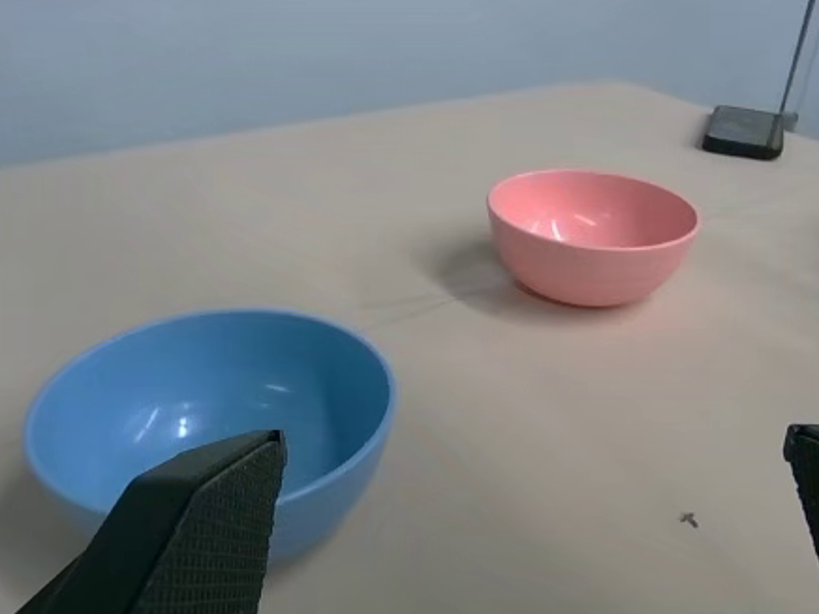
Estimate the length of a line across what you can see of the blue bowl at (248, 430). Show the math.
Actual size ≈ 13.3 cm
Endpoints: (34, 402), (382, 448)
Size in pixels = √((382 − 34)² + (448 − 402)²) = 351 px
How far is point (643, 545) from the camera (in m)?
0.294
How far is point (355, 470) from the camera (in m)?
0.255
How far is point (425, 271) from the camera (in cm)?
48.4
